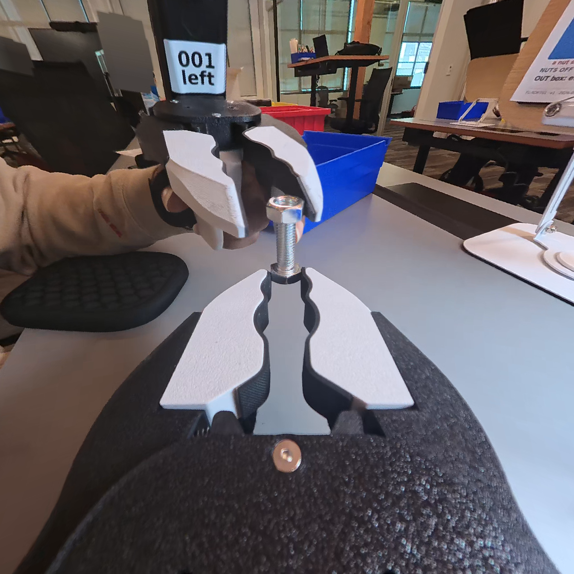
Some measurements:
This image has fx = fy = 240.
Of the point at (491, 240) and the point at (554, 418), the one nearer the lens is the point at (554, 418).
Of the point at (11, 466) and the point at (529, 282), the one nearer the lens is the point at (11, 466).
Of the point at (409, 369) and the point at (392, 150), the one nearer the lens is the point at (409, 369).
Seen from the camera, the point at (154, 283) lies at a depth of 0.269m.
